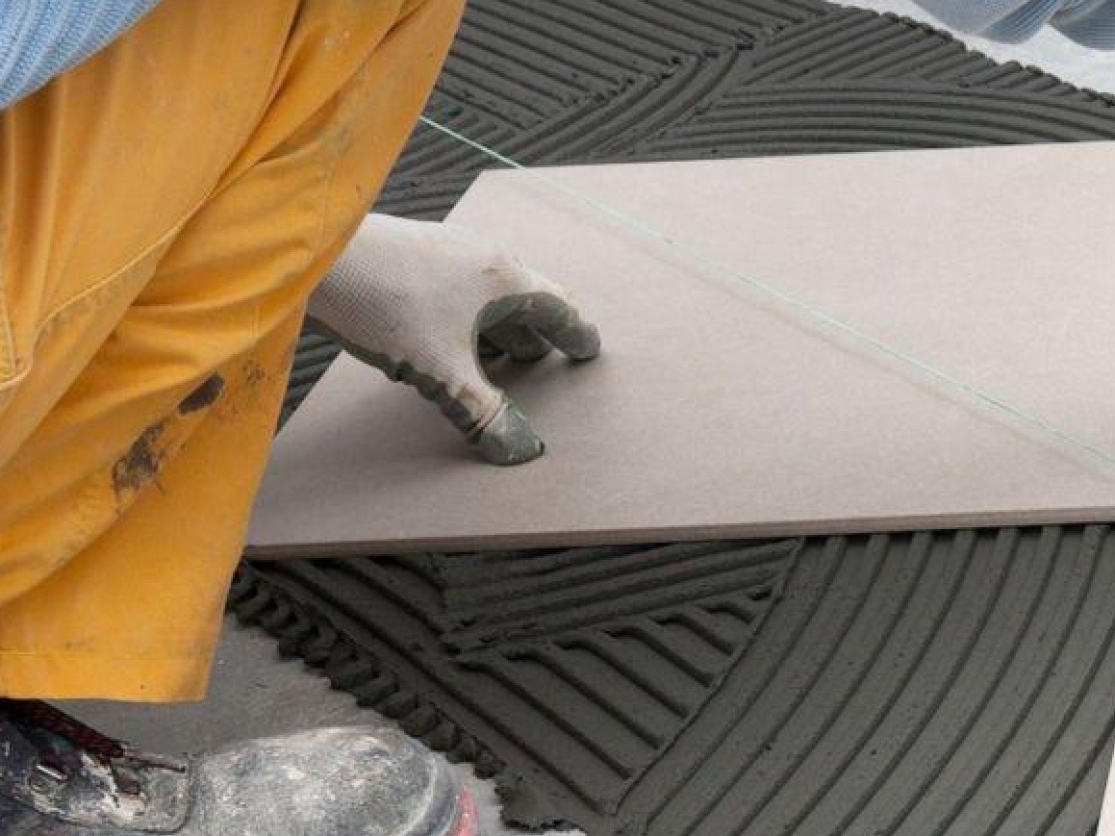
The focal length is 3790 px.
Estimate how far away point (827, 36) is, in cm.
200.2
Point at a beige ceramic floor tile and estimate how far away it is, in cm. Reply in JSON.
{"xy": [787, 376], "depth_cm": 163.5}
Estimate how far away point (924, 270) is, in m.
1.690
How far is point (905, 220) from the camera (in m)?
1.738
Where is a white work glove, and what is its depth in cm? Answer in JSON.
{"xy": [451, 323], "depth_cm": 155.8}
